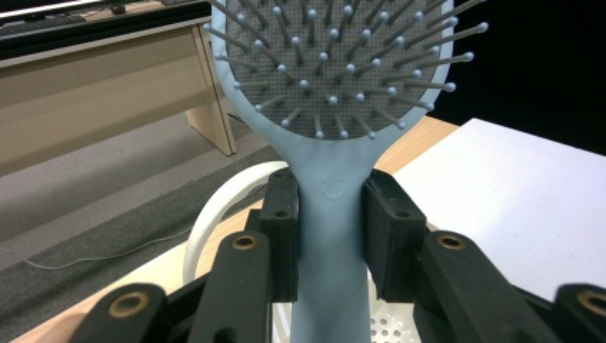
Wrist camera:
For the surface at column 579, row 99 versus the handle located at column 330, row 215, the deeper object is the surface at column 579, row 99.
